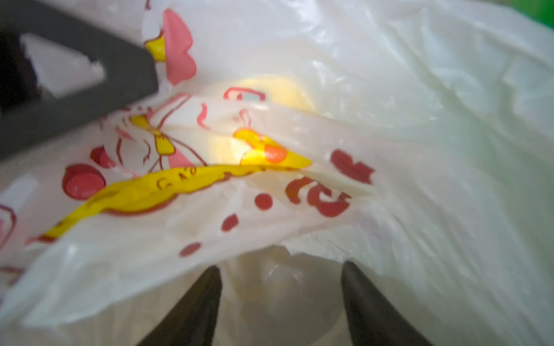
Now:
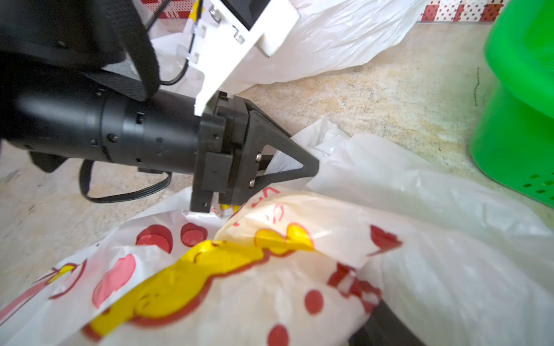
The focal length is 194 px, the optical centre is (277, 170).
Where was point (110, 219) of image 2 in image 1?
out of view
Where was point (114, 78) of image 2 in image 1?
out of view
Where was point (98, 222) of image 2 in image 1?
out of view
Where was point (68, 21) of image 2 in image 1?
out of view
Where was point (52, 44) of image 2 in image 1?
out of view
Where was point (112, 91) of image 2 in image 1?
out of view
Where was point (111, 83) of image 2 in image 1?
out of view
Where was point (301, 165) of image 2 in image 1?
moved
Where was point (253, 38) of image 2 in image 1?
out of view
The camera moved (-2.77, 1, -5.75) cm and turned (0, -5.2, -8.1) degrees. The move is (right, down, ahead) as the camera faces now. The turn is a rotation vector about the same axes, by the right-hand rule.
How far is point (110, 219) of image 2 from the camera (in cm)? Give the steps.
Same point in image 1: out of view, so can't triangulate
Estimated depth ≈ 21.7 cm
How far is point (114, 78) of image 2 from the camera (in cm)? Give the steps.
Same point in image 1: out of view, so can't triangulate
Estimated depth ≈ 11.5 cm
